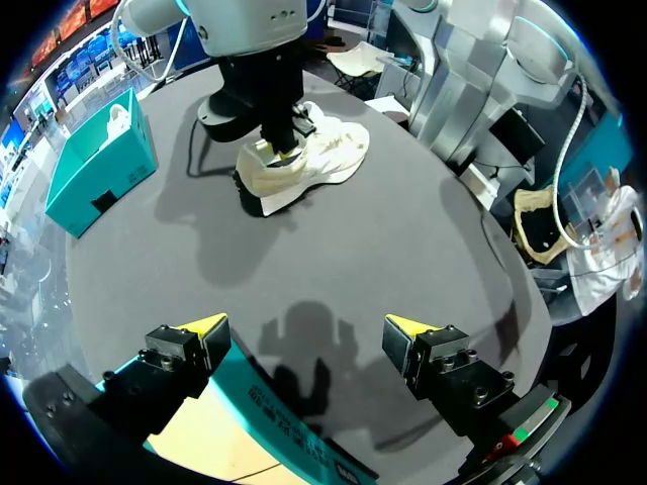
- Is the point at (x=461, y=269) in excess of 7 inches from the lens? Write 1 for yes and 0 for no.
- 1
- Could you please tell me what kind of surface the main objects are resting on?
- A grey tabletop
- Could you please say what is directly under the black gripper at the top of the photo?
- A white shoe is directly under the black gripper.
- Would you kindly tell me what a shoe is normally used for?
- Wearing on the foot
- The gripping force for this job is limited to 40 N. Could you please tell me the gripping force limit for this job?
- The gripping force limit is 40 N.
